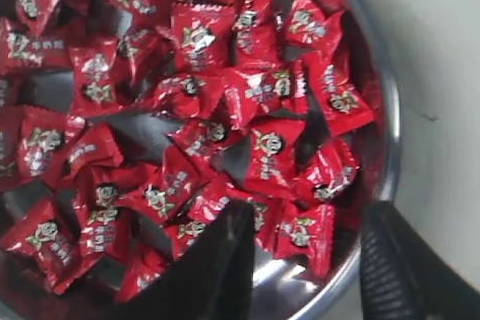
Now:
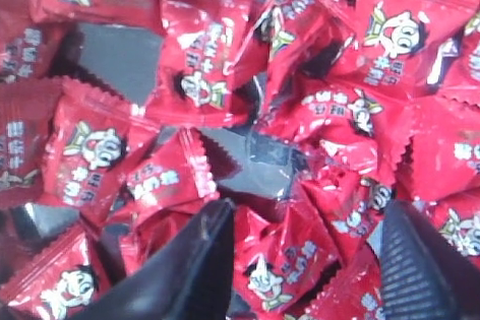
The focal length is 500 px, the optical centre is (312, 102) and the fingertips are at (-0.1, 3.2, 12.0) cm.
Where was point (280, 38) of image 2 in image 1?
[130, 51]
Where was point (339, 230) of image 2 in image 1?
[190, 154]
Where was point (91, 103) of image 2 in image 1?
[40, 117]
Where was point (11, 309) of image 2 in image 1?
[8, 253]
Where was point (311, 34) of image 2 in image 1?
[149, 47]
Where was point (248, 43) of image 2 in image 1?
[114, 57]
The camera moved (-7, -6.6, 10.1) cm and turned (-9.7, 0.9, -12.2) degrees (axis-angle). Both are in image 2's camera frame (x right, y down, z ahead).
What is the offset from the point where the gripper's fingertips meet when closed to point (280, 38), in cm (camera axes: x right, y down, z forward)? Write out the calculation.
Match in image 1: (130, 51)
Lens distortion: small
With the camera's turn undone = (130, 51) rotated by (9.7, -0.9, 12.2) degrees = (139, -77)
Disparity in x = 139 - 280 = -141 px
Pixels from centre = 139 - 312 = -173 px
Depth = (focal length * move right - pixels from centre * move ahead) / disparity = (500 * (-7) - (-173) * 10.1) / (-141) = (-3500 - (-1747.3)) / (-141) = -1752.7 / (-141) = 12.4 cm
Right of the camera = (x - centre x) * depth / focal length = (280 - 312) * 12.4 / 500 = -0.8 cm
Down from the camera = (y - centre y) * depth / focal length = (38 - 102) * 12.4 / 500 = -1.6 cm
Offset = (right, down, depth) - fingertips = (-0.8, -1.6, 12.4) - (-0.1, 3.2, 12.0) = (-0.7, -4.8, 0.4) cm
Between the fingers? no
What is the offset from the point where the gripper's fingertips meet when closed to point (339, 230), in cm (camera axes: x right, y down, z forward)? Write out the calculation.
Match in image 1: (190, 154)
Lens distortion: small
With the camera's turn undone = (190, 154) rotated by (9.7, -0.9, 12.2) degrees = (182, 42)
Disparity in y = 42 - 230 = -188 px
Pixels from centre = 42 - 102 = -60 px
Depth = (focal length * move down - pixels from centre * move ahead) / disparity = (500 * (-6.6) - (-60) * 10.1) / (-188) = (-3300 - (-606)) / (-188) = -2694 / (-188) = 14.3 cm
Right of the camera = (x - centre x) * depth / focal length = (339 - 312) * 14.3 / 500 = 0.8 cm
Down from the camera = (y - centre y) * depth / focal length = (230 - 102) * 14.3 / 500 = 3.7 cm
Offset = (right, down, depth) - fingertips = (0.8, 3.7, 14.3) - (-0.1, 3.2, 12.0) = (0.9, 0.5, 2.3) cm
Between the fingers? no
